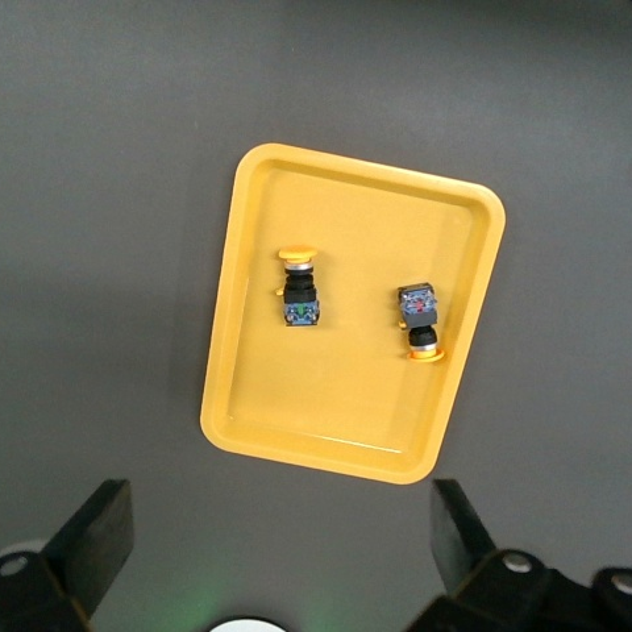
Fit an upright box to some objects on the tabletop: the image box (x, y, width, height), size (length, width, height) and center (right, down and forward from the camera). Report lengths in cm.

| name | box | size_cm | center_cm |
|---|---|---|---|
| yellow plastic tray | [201, 144, 303, 339] | [33.0, 26.3, 3.2] | [2.8, 1.1, 53.8] |

